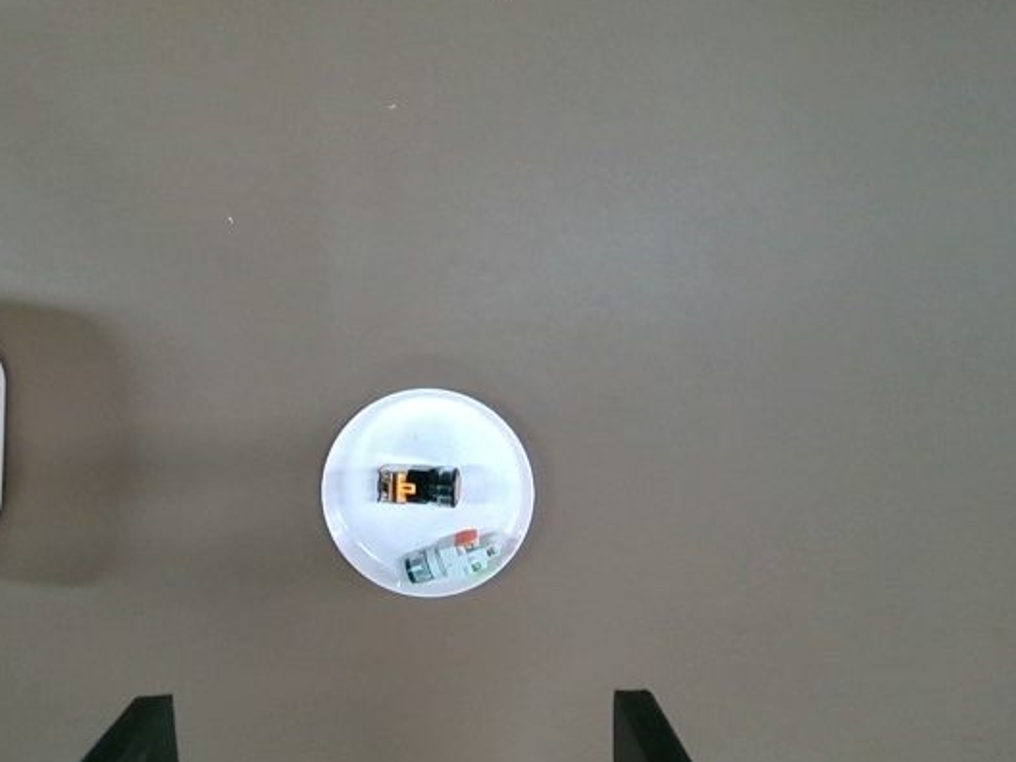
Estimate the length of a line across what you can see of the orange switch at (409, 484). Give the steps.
True size: about 6.7 cm
Edges: (377, 483), (456, 487)
Size in the image = sqrt((456 - 377)^2 + (487 - 483)^2) = 79 px
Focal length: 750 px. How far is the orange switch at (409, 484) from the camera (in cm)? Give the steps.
Distance from the camera = focal length * true size / size in the image = 750 * 6.7 / 79 = 63.6 cm
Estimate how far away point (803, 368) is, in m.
0.637
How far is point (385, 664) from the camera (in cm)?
69.0
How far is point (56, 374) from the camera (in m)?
0.666
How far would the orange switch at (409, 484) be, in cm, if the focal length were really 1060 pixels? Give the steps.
Distance from the camera = focal length * true size / size in the image = 1060 * 6.7 / 79 = 89.9 cm
